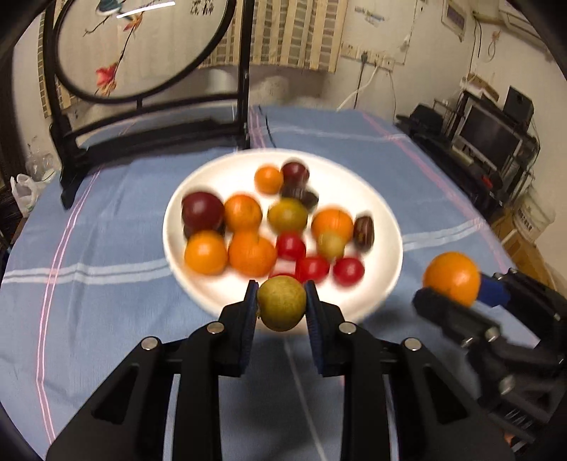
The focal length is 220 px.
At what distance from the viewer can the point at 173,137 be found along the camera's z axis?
0.30 meters

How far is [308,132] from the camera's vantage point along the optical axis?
436mm

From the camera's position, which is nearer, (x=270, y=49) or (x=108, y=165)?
(x=108, y=165)

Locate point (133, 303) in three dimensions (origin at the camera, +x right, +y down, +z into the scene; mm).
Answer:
(-141, 67, 167)

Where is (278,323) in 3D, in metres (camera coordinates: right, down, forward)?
(-0.001, 0.045, 0.103)

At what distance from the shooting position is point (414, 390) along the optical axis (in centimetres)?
4.3

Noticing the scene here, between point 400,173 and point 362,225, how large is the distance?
9.47 inches

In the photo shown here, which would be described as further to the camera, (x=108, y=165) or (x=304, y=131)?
(x=304, y=131)

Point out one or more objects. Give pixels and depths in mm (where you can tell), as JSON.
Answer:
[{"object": "white plate", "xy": [383, 220], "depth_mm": 243}, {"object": "small yellow-green fruit", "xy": [282, 301], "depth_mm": 101}, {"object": "black-framed round embroidered screen", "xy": [142, 46]}, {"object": "blue striped cloth", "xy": [106, 248], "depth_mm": 199}]

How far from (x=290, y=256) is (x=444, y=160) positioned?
1.10 metres

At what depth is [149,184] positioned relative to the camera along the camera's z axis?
0.919ft

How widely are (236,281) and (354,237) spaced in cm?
12.6

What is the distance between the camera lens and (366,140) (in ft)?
1.47

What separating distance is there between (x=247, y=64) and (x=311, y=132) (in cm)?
22.2

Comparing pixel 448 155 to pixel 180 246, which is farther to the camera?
pixel 448 155

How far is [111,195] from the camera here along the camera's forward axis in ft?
0.83

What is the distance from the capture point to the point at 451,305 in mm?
75

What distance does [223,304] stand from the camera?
0.16 m
